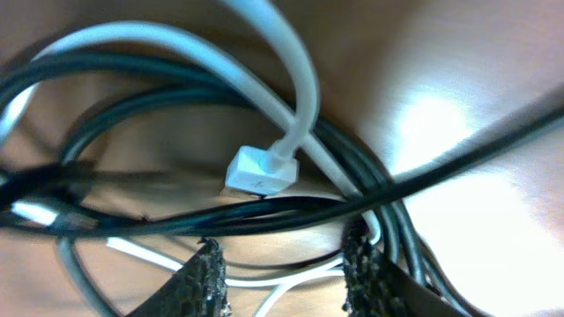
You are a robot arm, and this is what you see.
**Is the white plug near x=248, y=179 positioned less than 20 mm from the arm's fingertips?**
No.

